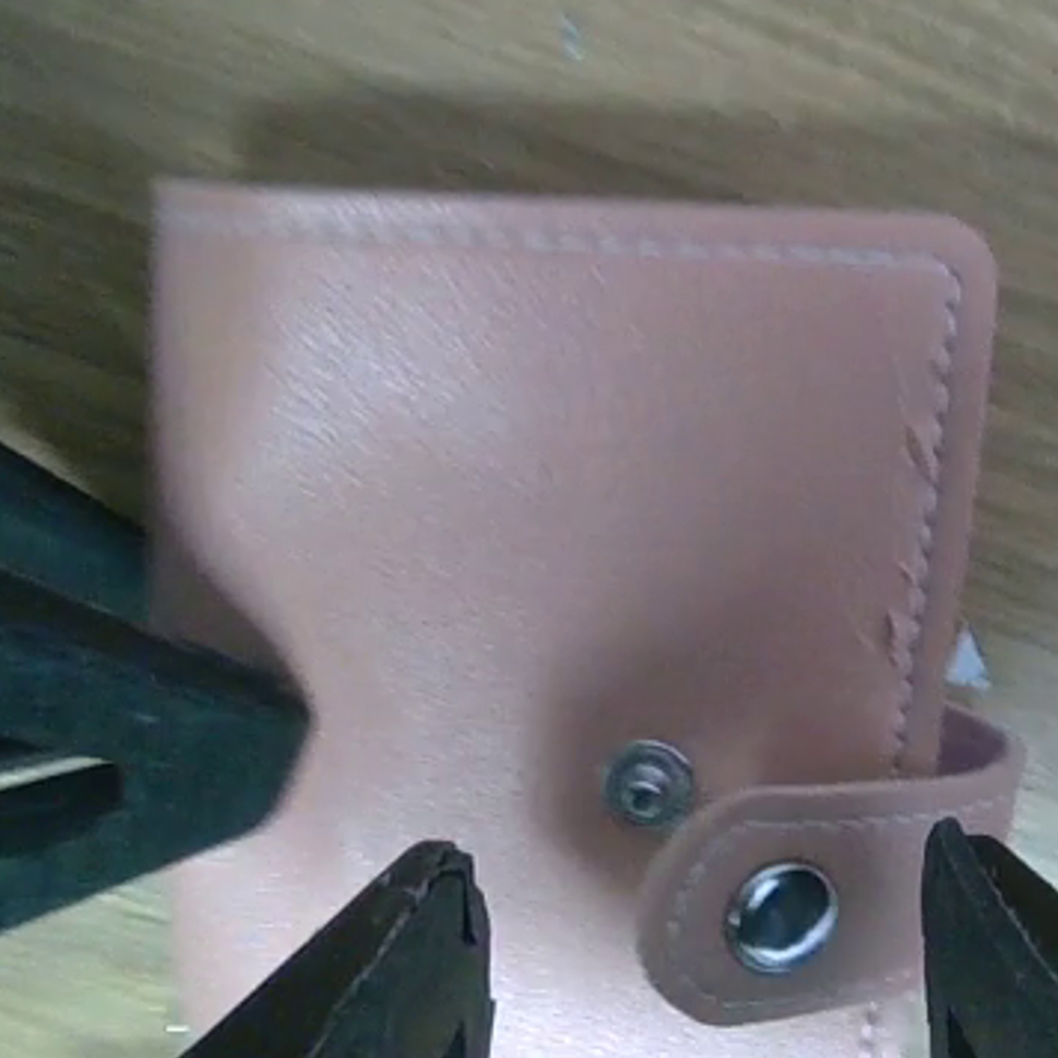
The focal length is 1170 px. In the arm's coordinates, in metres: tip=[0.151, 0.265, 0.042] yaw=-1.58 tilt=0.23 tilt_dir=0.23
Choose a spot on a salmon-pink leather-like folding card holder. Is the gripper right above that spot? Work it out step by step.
Salmon-pink leather-like folding card holder: at (581, 494)
Where the gripper would land: (707, 886)
Error right in the picture ≈ -0.011 m
Error up in the picture ≈ 0.032 m
Picture right, in the arm's axes = (cos(yaw), sin(yaw)) = (cos(-1.58), sin(-1.58)) = (-0.009, -1.000)
Picture up, in the arm's axes = (-sin(yaw), cos(yaw)) = (1.000, -0.009)
Move = error right · picture right + error up · picture up = -0.011 · (-0.009, -1.000) + 0.032 · (1.000, -0.009) = (0.032, 0.011) m
Goal = tip + move = (0.151, 0.265) + (0.032, 0.011) = (0.183, 0.276) m
Length of the move = √(0.032² + 0.011²) = 0.034 m
Lined up (within 0.02 m)? 0.034 ≥ 0.02, so no
